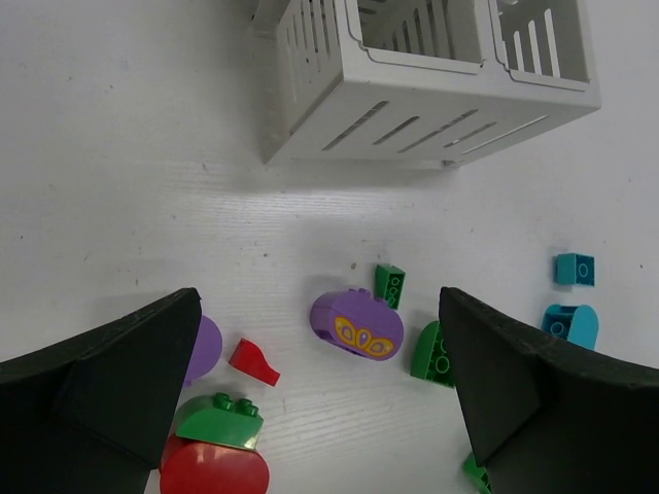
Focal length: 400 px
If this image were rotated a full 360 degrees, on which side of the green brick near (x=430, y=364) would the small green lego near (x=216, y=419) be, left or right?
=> left
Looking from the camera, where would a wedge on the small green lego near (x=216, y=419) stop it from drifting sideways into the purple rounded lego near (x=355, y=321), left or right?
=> right
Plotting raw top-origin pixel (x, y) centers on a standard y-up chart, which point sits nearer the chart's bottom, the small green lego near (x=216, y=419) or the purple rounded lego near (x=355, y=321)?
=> the purple rounded lego
